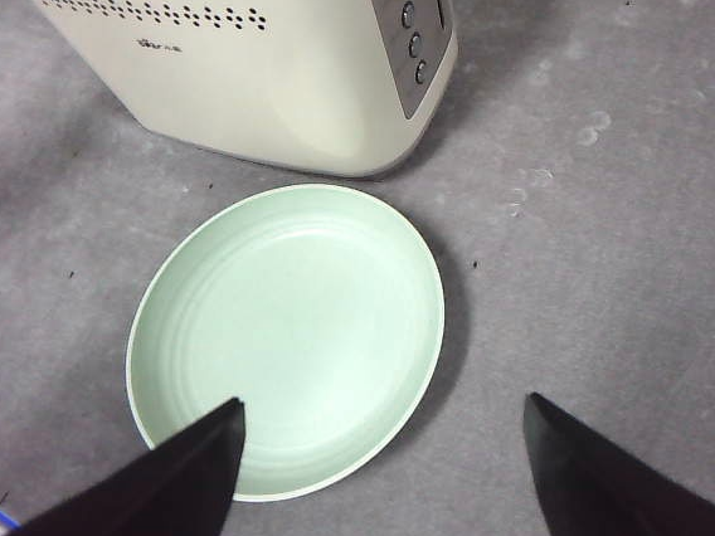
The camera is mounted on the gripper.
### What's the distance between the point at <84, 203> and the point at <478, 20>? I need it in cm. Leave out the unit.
34.8

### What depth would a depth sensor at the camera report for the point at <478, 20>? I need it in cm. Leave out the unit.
45.2

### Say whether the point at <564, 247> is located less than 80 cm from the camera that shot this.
yes

